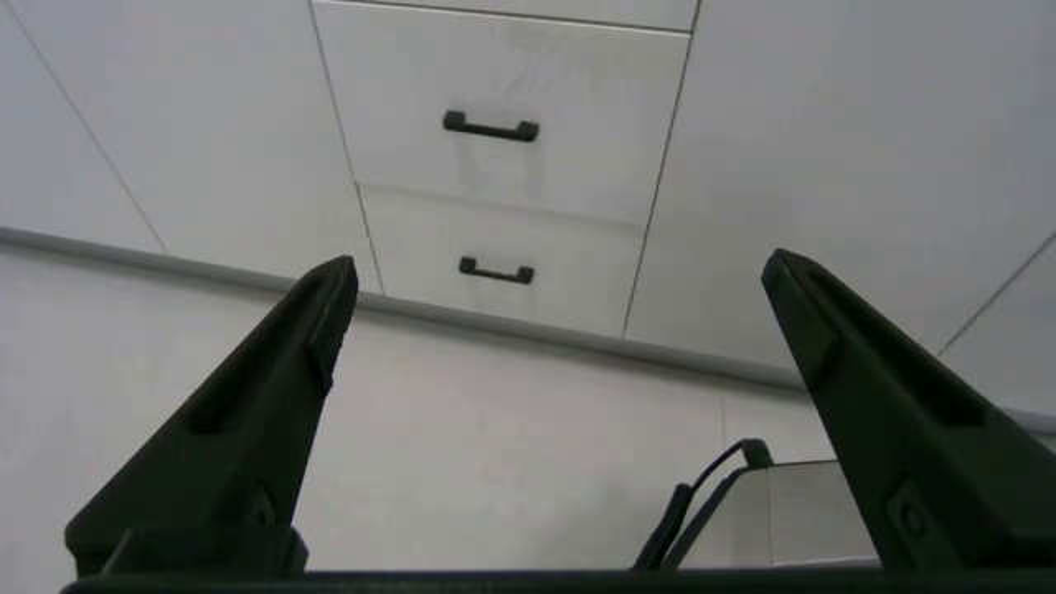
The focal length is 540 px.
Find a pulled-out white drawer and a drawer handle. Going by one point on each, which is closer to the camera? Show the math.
Pulled-out white drawer: at (530, 266), depth ≈ 70.3 cm
Drawer handle: at (525, 131), depth ≈ 54.7 cm
Depths: 54.7 < 70.3
Closer: drawer handle
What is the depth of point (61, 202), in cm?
84.6
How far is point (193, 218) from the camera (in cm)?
79.5
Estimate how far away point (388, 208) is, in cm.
68.5
